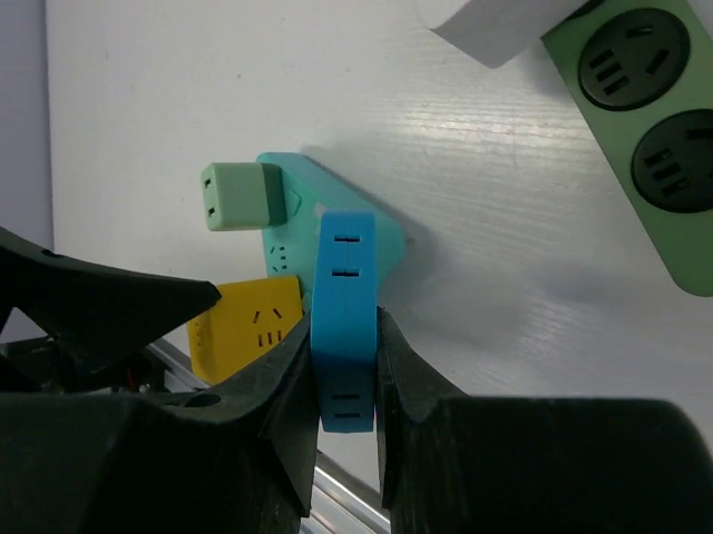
Operator: Identify the one closer to the camera: the white adapter at (491,22) or point (214,213).
Robot: The white adapter at (491,22).
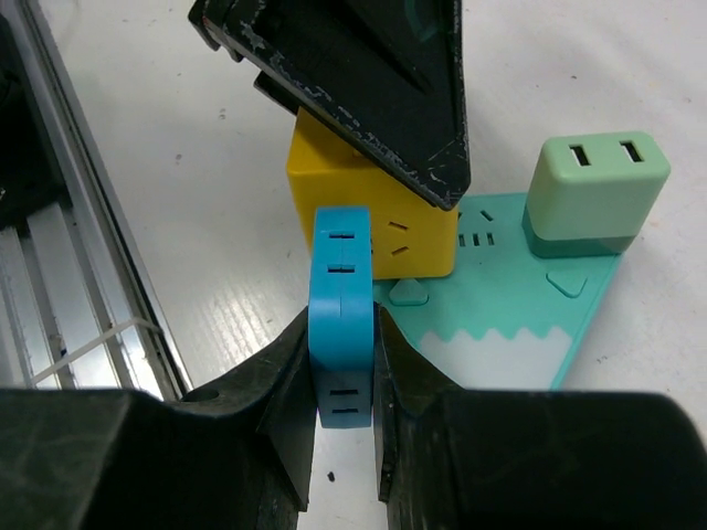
Operator: Identify the one closer to the camera: point (13,226) or the blue plug adapter at (340,298).
Robot: The blue plug adapter at (340,298).
